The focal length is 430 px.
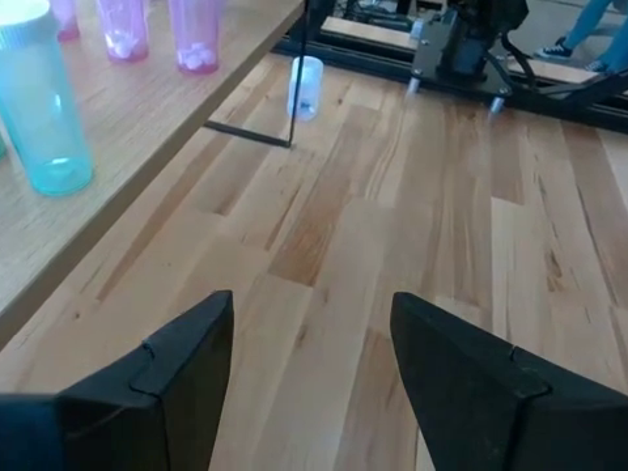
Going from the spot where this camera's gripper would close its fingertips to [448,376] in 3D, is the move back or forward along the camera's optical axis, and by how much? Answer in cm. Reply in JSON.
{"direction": "back", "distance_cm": 2.9}

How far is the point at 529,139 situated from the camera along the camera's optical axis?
0.508m

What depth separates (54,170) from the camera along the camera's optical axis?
0.475ft

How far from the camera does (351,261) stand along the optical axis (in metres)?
0.341

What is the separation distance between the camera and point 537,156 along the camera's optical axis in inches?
18.99

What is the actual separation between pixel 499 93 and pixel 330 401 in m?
0.444

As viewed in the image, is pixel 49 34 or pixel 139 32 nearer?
pixel 49 34

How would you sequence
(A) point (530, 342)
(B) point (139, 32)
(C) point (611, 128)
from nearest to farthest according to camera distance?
1. (B) point (139, 32)
2. (A) point (530, 342)
3. (C) point (611, 128)

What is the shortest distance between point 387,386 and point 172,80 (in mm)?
223

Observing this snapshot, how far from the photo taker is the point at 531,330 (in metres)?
0.319

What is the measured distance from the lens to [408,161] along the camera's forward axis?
44.5 cm

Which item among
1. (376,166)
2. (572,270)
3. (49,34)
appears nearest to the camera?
(49,34)

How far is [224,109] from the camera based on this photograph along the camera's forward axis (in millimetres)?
472

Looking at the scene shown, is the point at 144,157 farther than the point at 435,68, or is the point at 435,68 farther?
the point at 435,68

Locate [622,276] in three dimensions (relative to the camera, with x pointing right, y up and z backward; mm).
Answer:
(255, -34, -369)

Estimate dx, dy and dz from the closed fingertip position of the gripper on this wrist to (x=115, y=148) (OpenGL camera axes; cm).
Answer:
(-8.6, 5.7, -6.4)

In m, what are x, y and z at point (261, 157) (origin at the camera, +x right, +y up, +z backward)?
(-0.053, 0.077, -0.419)

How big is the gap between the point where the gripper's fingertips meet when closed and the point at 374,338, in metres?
0.197

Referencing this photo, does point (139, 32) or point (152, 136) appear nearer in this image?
point (152, 136)

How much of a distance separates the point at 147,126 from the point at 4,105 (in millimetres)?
67

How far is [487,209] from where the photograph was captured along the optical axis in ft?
1.338

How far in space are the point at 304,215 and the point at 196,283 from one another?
11.4cm

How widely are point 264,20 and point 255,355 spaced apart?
228 millimetres

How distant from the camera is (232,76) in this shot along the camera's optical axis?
0.771 feet

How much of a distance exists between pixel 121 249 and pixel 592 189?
1.501 ft

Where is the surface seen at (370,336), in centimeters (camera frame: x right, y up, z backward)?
(3.9, -7.0, -29.6)

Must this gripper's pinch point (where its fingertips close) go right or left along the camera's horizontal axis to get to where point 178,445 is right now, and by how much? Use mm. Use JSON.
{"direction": "left", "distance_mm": 22}
